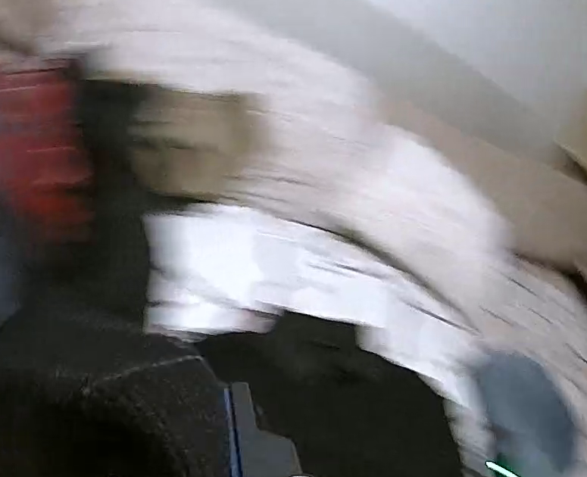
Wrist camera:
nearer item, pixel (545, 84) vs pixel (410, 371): Pixel (410, 371)
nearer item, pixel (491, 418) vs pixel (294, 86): Pixel (491, 418)
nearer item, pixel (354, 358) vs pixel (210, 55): Pixel (354, 358)
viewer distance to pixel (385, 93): 1212 mm
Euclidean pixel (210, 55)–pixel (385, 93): 546 mm
